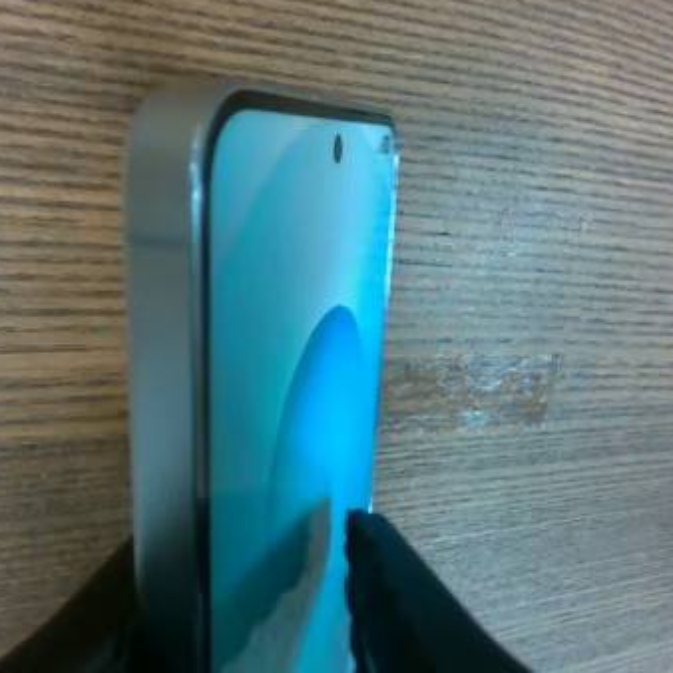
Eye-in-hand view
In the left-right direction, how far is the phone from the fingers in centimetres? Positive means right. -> -0.4
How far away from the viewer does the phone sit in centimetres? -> 6.5
